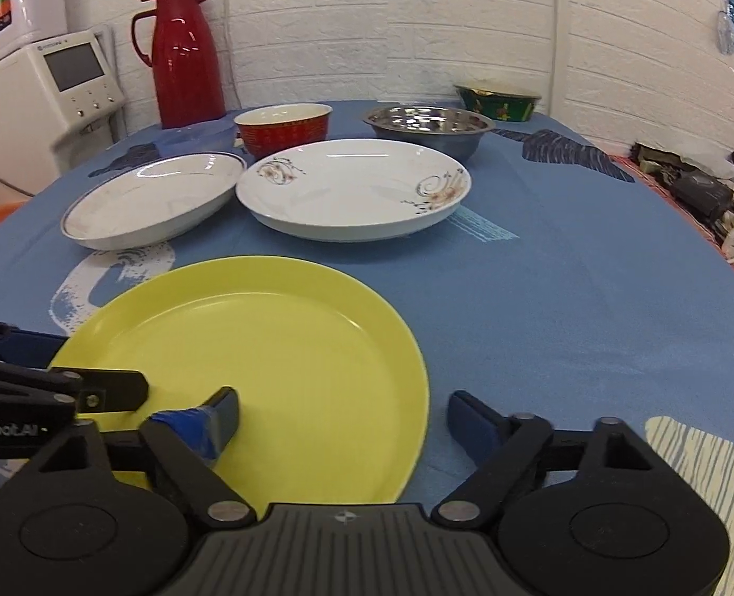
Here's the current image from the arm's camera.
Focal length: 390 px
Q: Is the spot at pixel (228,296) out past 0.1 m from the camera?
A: yes
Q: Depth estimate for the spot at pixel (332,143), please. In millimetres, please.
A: roughly 360 mm
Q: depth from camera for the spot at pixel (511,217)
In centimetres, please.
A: roughly 30.4 cm
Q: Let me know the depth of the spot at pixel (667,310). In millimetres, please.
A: roughly 210 mm
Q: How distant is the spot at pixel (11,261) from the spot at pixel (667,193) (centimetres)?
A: roughly 102.4 cm
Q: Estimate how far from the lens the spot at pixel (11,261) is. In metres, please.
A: roughly 0.279 m
